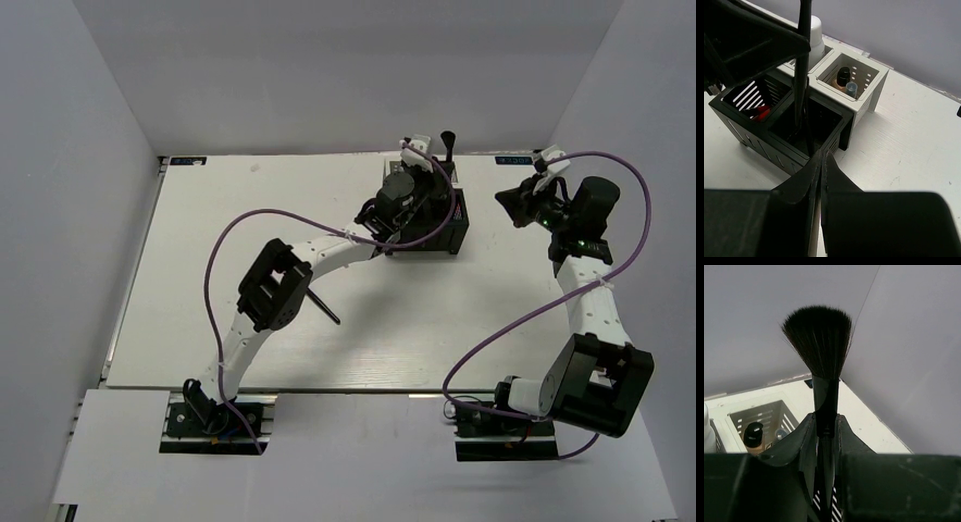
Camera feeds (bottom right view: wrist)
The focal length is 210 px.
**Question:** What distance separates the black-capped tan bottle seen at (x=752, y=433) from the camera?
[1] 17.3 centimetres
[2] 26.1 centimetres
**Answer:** 2

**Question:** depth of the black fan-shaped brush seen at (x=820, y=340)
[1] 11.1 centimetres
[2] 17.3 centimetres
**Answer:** 1

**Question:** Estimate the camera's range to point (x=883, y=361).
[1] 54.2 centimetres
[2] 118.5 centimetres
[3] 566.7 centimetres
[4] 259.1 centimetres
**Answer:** 1

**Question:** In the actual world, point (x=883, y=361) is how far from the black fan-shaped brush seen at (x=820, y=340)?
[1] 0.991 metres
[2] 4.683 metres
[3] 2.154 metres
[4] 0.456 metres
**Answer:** 4

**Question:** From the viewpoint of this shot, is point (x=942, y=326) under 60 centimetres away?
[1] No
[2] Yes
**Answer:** 2

